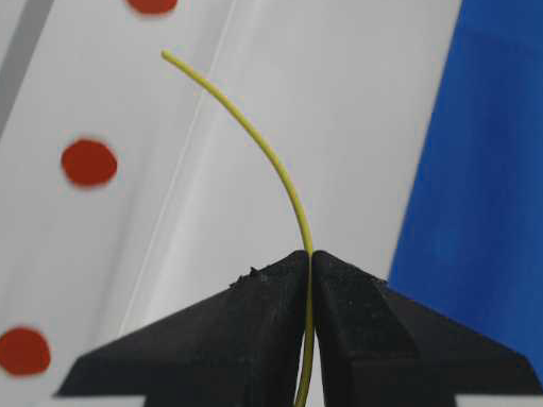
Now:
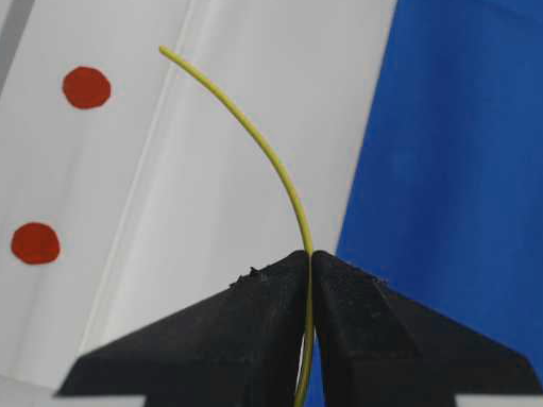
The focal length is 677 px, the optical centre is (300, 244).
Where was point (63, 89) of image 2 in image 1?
[62, 165]
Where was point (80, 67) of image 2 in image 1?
[82, 140]
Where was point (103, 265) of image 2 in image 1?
hidden
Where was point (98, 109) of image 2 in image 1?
[102, 187]
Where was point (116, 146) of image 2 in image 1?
[121, 233]
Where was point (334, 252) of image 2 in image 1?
hidden
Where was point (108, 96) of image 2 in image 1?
[114, 172]
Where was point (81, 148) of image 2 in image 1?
[80, 236]
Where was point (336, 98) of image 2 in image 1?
[376, 169]
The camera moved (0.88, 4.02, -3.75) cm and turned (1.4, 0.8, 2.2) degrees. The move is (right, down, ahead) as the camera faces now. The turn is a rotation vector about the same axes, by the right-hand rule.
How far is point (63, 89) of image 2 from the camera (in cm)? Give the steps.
Same point in image 1: (62, 165)
Lens distortion: small
With the camera's turn undone = (62, 165) rotated by (-1.4, -0.8, -2.2) degrees = (49, 191)
Disparity in y = 191 - 89 = 102 px
Pixels from centre = 191 - 244 = -53 px
Depth = (focal length * move down - pixels from centre * move ahead) / disparity = (677 * 4.02 - (-53) * (-3.75)) / 102 = (2721.54 - 198.75) / 102 = 2522.79 / 102 = 24.7 cm
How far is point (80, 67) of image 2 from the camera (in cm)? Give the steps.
Same point in image 1: (82, 140)
Lens distortion: small
With the camera's turn undone = (82, 140) rotated by (-1.4, -0.8, -2.2) degrees = (69, 165)
Disparity in y = 165 - 67 = 98 px
Pixels from centre = 165 - 244 = -79 px
Depth = (focal length * move down - pixels from centre * move ahead) / disparity = (677 * 4.02 - (-79) * (-3.75)) / 98 = (2721.54 - 296.25) / 98 = 2425.29 / 98 = 24.7 cm
